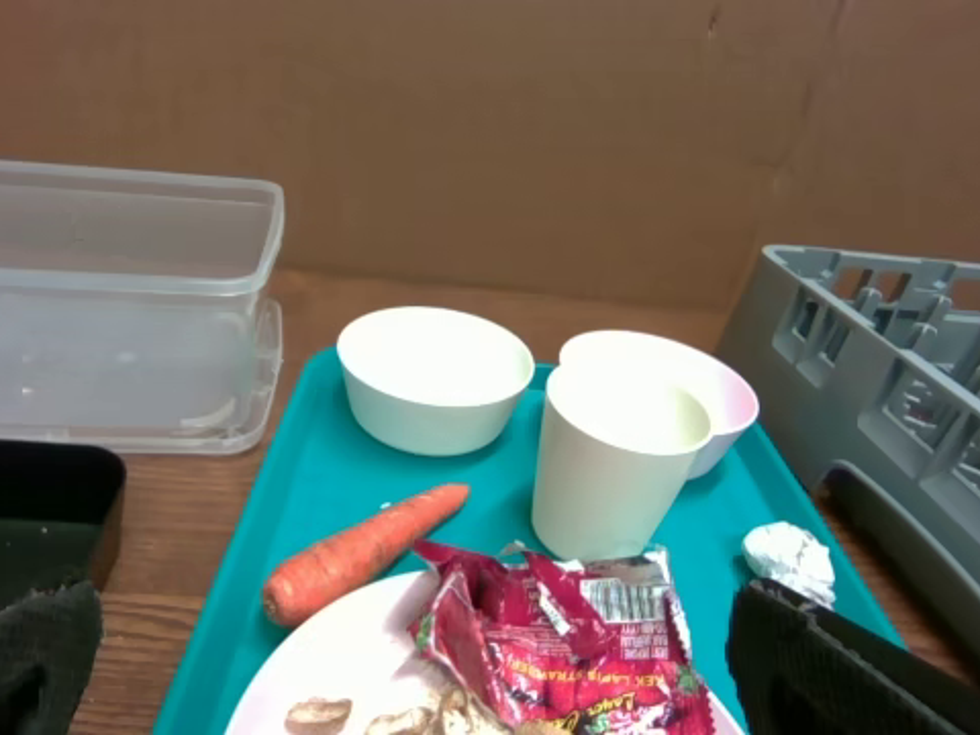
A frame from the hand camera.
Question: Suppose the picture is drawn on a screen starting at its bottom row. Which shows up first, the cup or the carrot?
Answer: the carrot

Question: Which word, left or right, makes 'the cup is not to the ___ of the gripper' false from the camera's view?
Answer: right

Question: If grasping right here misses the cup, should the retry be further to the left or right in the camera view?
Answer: right

